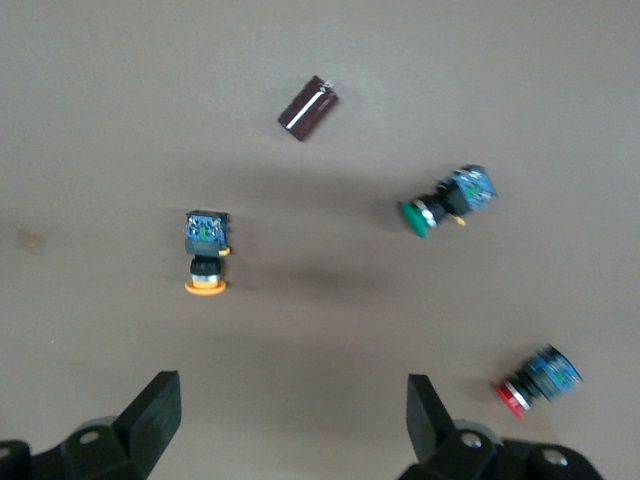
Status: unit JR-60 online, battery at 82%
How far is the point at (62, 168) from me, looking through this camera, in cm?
37.9
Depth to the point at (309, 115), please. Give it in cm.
33.7
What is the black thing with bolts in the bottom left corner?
A gripper finger
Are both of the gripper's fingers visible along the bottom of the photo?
Yes, both black fingers can be seen at the bottom.
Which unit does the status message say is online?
JR-60
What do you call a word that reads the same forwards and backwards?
It is called a palindrome.
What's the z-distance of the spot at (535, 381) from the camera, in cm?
39.7
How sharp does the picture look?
Slightly soft and blurry
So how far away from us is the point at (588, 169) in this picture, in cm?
36.3
